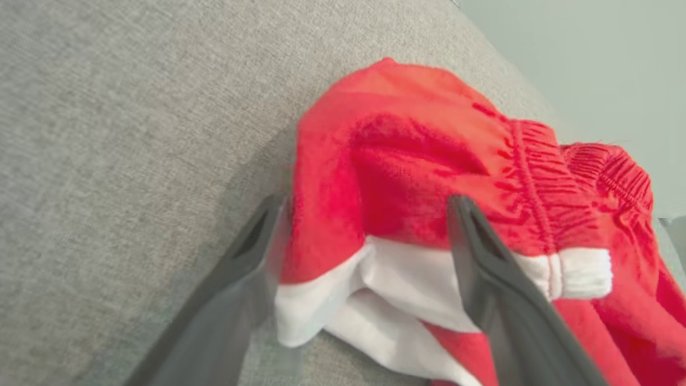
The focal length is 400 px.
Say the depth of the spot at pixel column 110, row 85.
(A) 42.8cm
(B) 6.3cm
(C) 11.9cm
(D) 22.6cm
(C) 11.9cm
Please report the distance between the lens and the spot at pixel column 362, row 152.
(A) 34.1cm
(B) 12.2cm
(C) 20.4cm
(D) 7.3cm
(B) 12.2cm
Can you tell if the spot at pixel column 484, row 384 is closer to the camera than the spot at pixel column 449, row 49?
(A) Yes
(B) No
(A) Yes
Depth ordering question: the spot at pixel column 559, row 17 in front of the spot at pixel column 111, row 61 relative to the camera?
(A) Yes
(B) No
(B) No
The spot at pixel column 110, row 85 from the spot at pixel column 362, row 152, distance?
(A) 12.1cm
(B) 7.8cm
(B) 7.8cm
